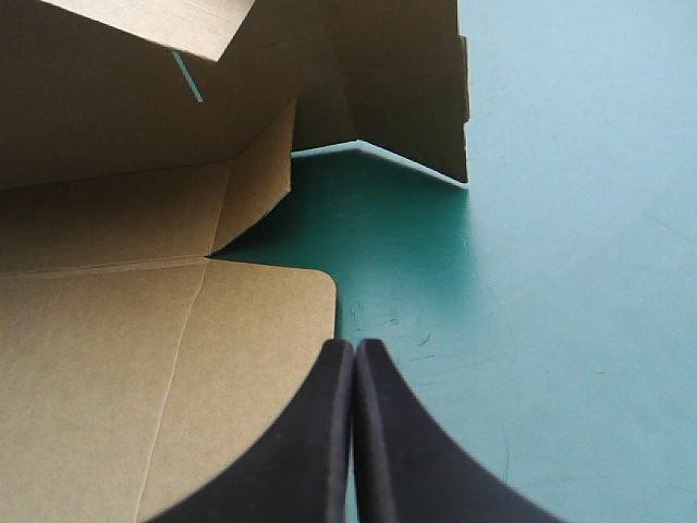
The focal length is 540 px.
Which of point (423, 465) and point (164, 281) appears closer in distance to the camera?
point (423, 465)

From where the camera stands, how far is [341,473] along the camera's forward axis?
2.79 inches

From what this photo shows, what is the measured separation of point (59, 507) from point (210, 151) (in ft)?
0.792

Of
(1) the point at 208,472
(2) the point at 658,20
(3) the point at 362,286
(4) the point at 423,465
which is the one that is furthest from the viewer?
(2) the point at 658,20

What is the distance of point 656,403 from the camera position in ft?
0.845

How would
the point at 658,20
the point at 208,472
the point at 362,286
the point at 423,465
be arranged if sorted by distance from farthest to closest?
the point at 658,20, the point at 362,286, the point at 208,472, the point at 423,465

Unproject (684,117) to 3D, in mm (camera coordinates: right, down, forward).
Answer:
(231, -81, 372)

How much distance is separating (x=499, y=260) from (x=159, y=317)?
0.212 metres

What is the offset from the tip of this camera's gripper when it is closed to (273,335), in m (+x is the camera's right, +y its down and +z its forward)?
(-0.044, 0.025, 0.187)

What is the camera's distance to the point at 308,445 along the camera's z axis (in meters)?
0.077

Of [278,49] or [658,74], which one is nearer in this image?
[278,49]

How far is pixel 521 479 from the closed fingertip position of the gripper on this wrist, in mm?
167

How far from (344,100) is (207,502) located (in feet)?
1.044

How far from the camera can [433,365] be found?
0.291 metres

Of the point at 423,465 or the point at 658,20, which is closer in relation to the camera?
the point at 423,465

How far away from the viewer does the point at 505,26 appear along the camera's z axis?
48.8cm

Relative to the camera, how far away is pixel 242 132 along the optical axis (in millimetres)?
383

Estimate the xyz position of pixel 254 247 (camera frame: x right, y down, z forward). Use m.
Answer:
(-0.064, 0.008, 0.371)

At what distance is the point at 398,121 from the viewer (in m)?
0.349

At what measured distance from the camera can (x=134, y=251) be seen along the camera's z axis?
37.6 cm

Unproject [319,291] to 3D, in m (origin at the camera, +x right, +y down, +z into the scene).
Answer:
(-0.017, 0.034, 0.327)

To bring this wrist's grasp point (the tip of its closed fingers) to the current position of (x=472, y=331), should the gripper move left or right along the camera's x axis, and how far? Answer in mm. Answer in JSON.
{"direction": "right", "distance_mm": 68}

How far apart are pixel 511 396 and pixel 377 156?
204 millimetres

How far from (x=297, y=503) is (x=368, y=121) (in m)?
0.325

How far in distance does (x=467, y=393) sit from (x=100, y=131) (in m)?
0.297

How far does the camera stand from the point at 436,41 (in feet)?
0.915

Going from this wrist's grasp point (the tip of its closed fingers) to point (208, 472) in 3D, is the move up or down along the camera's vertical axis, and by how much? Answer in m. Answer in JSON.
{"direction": "down", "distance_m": 0.083}
